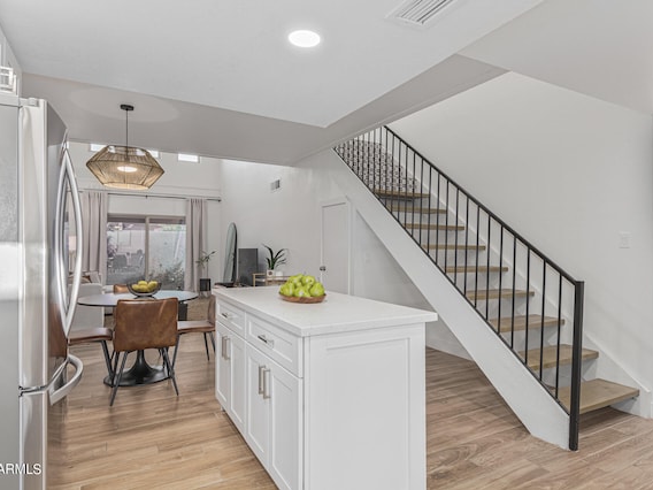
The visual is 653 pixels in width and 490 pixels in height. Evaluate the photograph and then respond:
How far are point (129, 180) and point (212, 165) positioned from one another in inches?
234

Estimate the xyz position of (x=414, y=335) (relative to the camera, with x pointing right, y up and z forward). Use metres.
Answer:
(0.42, -0.43, 1.94)

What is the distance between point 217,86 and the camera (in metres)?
2.54

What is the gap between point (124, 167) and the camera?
15.1ft

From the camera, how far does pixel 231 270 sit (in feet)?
31.8

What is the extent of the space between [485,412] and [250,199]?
6695mm

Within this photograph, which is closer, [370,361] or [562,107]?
[370,361]

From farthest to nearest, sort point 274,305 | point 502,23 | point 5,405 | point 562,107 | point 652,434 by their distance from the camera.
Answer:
point 562,107, point 652,434, point 274,305, point 502,23, point 5,405

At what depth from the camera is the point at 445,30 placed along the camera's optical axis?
1.88 metres

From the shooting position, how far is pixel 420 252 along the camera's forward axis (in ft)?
12.2

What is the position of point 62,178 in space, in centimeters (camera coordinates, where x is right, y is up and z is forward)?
(-113, 28, 174)

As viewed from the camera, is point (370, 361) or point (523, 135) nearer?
point (370, 361)

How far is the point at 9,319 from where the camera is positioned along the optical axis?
58.8 inches

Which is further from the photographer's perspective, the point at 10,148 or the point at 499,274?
the point at 499,274

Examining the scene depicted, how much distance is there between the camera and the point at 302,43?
199 centimetres

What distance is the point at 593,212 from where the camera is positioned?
3336 millimetres

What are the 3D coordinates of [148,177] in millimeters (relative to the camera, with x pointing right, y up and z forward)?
(-2155, 815, 4920)

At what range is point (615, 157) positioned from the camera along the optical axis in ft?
10.5

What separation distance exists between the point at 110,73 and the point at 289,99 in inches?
42.3

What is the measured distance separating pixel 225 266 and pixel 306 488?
29.0ft

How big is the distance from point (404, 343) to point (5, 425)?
1.62 m

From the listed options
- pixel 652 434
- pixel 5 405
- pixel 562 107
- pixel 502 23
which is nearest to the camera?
pixel 5 405

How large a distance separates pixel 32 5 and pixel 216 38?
0.74 meters
